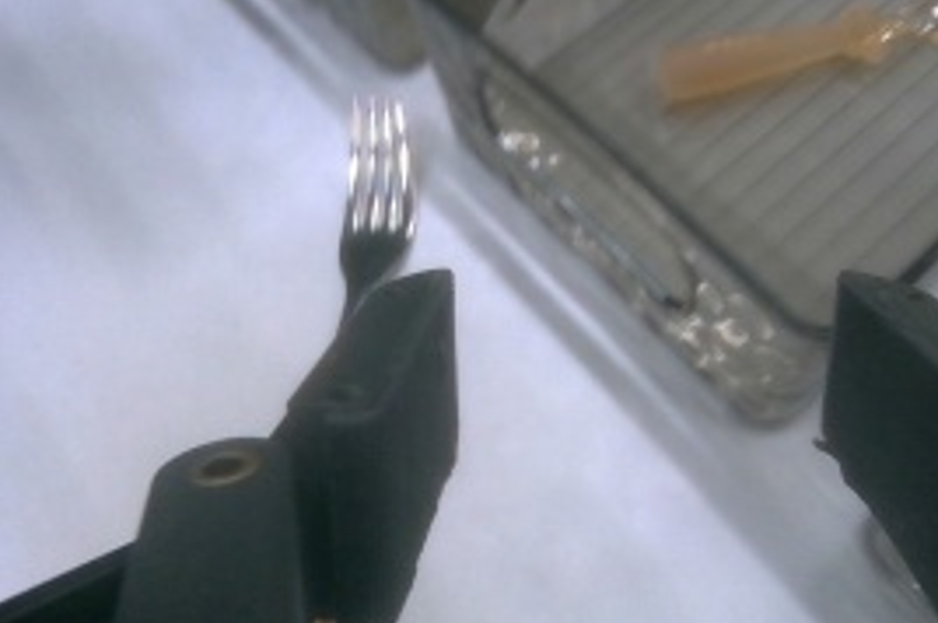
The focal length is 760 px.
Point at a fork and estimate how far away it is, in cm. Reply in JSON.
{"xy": [379, 173], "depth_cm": 26.2}
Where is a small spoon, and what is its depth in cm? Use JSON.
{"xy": [712, 68], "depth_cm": 25.5}
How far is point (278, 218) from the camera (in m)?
0.258
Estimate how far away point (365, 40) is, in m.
0.274
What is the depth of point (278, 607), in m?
0.050
